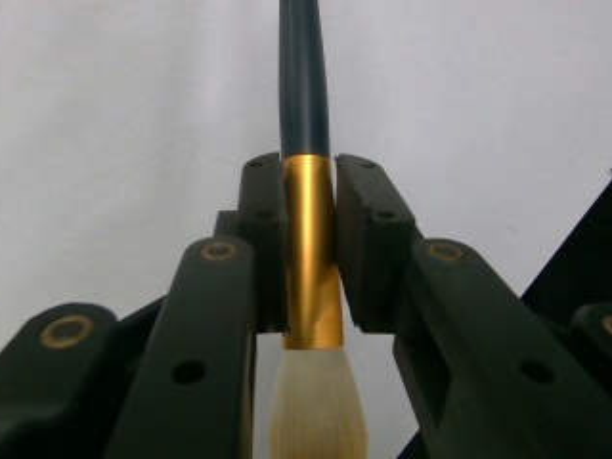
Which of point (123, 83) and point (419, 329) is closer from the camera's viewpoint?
point (419, 329)

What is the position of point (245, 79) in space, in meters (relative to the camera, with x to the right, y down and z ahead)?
(-0.025, -0.062, 0.169)

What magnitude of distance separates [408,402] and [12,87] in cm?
20.0

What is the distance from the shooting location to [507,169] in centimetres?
17.8

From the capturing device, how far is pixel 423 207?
0.172 metres

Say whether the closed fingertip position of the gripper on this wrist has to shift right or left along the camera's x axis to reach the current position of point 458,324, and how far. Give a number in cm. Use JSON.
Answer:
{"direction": "right", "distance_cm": 2.4}

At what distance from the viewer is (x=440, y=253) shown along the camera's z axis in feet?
0.273

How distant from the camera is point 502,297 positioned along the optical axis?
0.070 meters

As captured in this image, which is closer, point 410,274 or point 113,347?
point 113,347

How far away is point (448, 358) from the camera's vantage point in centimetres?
6.7

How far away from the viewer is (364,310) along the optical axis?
0.092m

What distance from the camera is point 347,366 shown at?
3.87 inches

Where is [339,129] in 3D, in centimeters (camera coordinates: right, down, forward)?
(1.4, -4.1, 17.2)

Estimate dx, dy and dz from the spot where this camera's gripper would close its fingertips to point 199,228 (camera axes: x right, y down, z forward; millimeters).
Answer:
(-41, 4, 54)

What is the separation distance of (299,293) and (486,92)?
0.135m

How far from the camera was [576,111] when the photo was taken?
0.185 metres

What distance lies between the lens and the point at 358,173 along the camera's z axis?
104 millimetres

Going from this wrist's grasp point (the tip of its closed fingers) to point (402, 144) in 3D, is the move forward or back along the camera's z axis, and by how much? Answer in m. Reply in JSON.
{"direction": "forward", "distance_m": 0.066}

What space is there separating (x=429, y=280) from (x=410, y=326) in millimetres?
14

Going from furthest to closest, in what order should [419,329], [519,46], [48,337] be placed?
[519,46]
[419,329]
[48,337]

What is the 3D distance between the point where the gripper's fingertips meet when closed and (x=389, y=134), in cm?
8.2

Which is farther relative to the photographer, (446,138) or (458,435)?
(446,138)

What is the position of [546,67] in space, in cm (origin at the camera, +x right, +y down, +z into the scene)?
(10.4, -7.0, 18.5)

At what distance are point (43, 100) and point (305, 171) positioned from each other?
0.401 ft

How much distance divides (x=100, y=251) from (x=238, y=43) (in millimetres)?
101

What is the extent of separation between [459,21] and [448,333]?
163mm

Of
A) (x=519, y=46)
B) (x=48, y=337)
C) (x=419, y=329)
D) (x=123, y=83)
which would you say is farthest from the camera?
(x=519, y=46)
